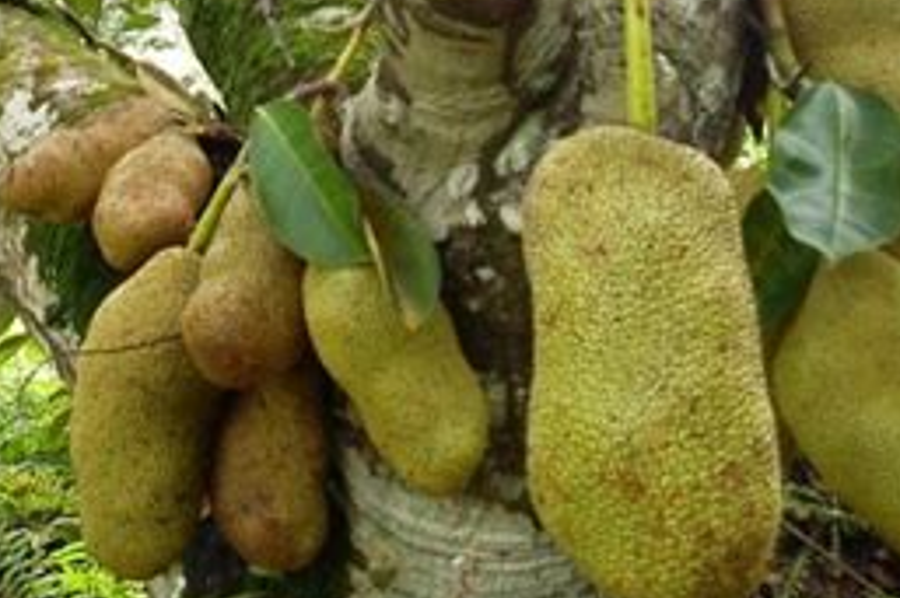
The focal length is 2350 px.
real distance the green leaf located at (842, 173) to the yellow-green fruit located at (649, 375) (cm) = 24
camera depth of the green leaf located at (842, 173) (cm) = 165
